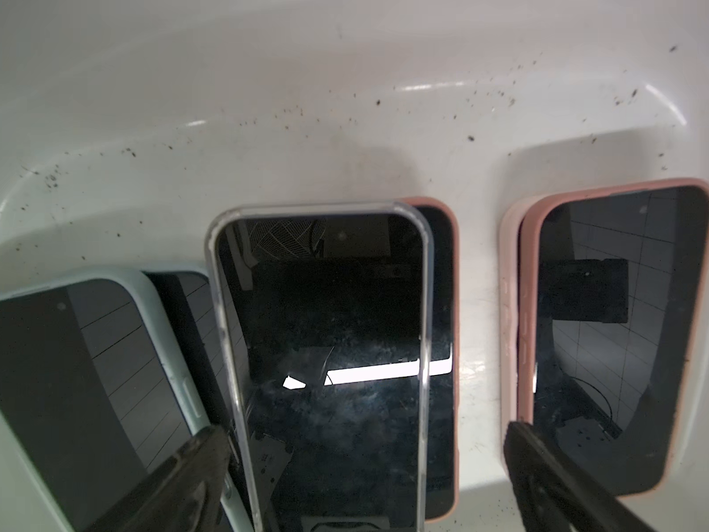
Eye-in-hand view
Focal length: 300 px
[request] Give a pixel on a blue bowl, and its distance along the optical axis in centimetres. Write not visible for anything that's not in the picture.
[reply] not visible
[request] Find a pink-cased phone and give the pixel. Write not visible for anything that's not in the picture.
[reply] 616,323
